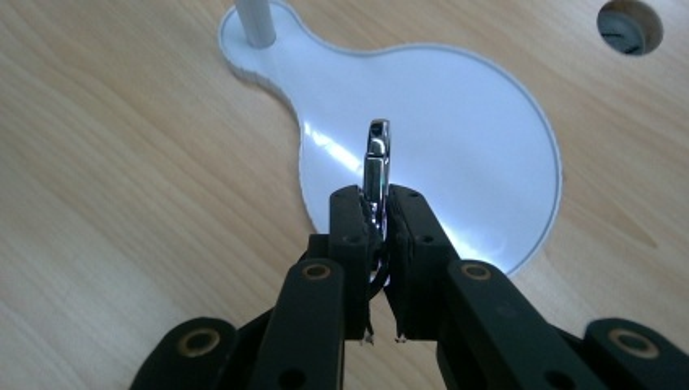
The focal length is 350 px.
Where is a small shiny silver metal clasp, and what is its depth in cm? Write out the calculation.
Pixel: (376, 158)
Endpoints: (373, 221), (379, 119)
Size in pixels = √((379 - 373)² + (221 - 119)²) = 102 px
Real size ≈ 2.8 cm
Distance from the camera = focal length · real size / size in pixels = 350 · 2.8 / 102 = 9.6 cm
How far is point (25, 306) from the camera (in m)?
0.217
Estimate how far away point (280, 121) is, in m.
0.243
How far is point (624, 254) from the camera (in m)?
0.230
